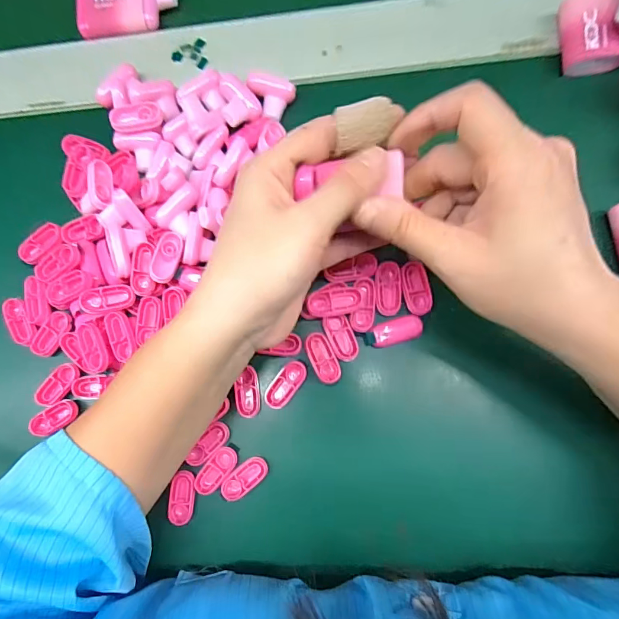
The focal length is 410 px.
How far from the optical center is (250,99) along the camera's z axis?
291 mm

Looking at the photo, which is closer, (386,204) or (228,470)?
(386,204)

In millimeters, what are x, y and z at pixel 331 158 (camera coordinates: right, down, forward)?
(8, -73, 220)

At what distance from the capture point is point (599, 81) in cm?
31.5

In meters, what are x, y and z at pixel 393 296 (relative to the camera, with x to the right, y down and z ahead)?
(0.051, -0.005, 0.275)

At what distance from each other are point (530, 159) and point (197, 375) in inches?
6.50

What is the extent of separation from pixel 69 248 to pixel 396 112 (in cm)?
20.7

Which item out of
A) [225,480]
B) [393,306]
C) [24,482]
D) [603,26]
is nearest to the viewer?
[24,482]

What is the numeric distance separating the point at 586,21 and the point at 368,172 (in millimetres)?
206

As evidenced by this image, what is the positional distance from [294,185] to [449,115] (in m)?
0.073

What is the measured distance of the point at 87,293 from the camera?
0.819ft

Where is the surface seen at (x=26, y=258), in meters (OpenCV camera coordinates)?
(-0.200, -0.035, 0.272)

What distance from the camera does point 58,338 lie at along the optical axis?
261 millimetres

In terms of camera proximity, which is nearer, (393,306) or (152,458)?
(152,458)

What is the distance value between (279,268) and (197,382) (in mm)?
66

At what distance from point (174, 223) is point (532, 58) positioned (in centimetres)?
26.0

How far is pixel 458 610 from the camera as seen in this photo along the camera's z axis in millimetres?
207

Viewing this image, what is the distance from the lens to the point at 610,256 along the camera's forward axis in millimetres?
295

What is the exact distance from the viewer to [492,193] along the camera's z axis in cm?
19.2

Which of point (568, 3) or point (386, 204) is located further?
point (568, 3)

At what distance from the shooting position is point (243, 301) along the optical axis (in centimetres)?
17.9

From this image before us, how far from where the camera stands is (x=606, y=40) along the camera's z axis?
30.3 centimetres

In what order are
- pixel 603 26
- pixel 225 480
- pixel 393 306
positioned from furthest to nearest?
pixel 603 26
pixel 393 306
pixel 225 480
